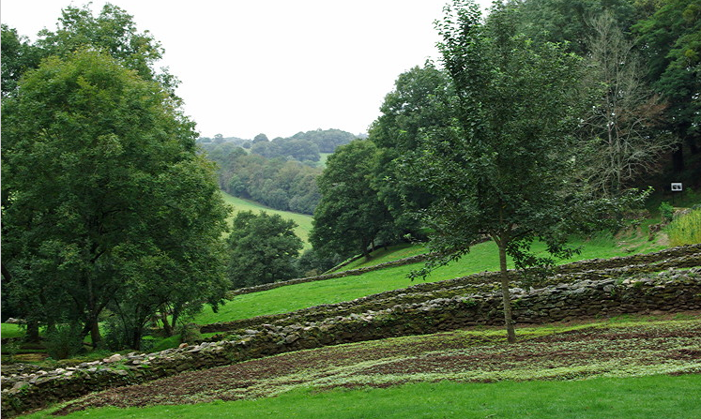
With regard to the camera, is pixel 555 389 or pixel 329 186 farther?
pixel 329 186

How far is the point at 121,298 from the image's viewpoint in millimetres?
23016

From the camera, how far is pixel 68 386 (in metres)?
14.4

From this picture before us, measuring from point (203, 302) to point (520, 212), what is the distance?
1831cm

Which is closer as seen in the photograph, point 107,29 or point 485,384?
point 485,384

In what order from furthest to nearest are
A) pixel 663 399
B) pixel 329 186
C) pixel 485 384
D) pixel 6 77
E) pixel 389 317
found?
pixel 329 186, pixel 6 77, pixel 389 317, pixel 485 384, pixel 663 399

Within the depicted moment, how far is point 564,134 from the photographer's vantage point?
601 inches

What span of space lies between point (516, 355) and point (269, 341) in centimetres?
959

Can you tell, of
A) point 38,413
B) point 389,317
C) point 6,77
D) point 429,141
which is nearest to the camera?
point 38,413

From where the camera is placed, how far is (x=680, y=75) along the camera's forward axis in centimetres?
4344

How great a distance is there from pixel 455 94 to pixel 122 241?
15744mm

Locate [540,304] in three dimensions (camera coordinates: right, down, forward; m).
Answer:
(6.80, 3.40, 18.67)

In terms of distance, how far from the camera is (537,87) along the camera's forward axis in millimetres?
14820

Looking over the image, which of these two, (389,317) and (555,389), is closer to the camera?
(555,389)

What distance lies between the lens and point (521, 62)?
1527 cm

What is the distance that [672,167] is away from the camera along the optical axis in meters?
51.1

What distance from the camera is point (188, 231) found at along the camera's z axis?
23969 millimetres

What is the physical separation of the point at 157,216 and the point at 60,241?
3.92 meters

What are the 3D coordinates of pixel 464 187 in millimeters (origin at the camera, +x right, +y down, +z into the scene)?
(3268, -621, 14984)

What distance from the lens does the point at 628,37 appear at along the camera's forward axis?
51062mm

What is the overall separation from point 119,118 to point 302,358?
13134 millimetres

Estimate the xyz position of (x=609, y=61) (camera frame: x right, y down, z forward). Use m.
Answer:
(21.41, -12.26, 43.03)

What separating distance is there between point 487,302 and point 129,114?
16969mm
